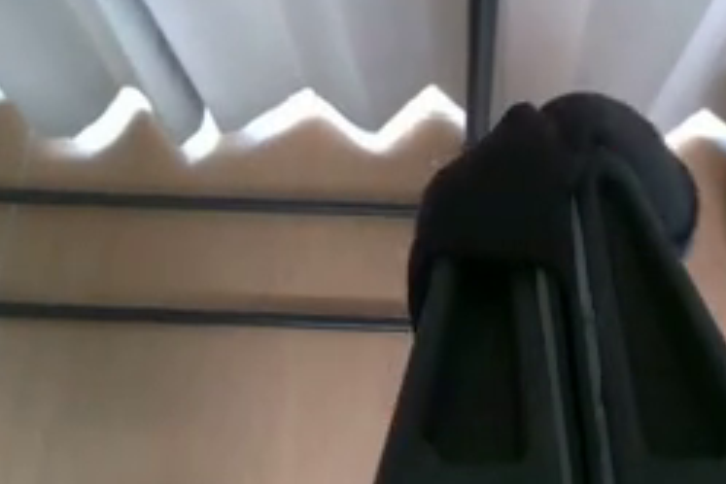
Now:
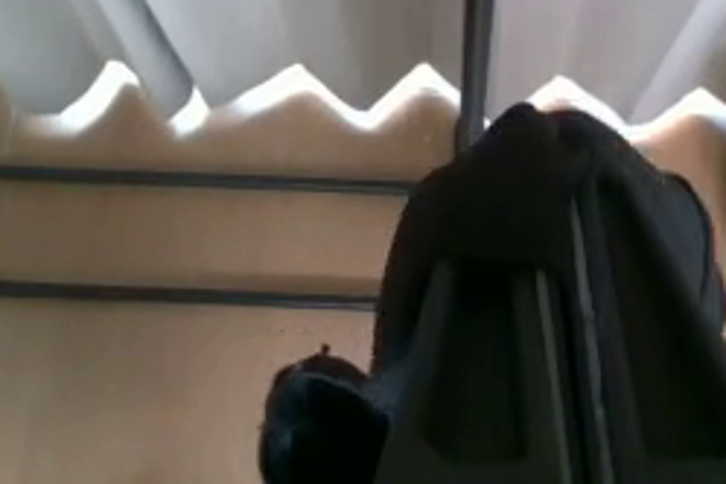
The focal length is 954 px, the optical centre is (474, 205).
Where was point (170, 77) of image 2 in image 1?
[183, 102]
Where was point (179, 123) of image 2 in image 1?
[191, 148]
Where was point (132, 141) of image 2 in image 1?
[145, 165]
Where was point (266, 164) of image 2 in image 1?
[277, 188]
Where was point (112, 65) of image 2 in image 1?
[126, 91]
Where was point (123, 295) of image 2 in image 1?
[137, 316]
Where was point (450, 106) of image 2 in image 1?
[457, 128]
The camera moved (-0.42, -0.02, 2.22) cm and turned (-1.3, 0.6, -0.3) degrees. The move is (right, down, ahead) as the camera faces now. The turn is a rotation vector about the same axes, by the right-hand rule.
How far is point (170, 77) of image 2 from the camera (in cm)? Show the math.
Match in image 1: (183, 102)
Lens distortion: small
Corrected for the turn = (183, 102) rotated by (1.3, -0.6, 0.3) degrees = (172, 78)
Disparity in x = 172 - 170 = 2 px, too small to triangulate
Estimated depth ≈ 123.7 cm
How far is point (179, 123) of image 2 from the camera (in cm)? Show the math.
Match in image 1: (191, 148)
Lens distortion: small
Corrected for the turn = (191, 148) rotated by (1.3, -0.6, 0.3) degrees = (180, 125)
Disparity in y = 125 - 123 = 2 px, too small to triangulate
Estimated depth ≈ 136.0 cm
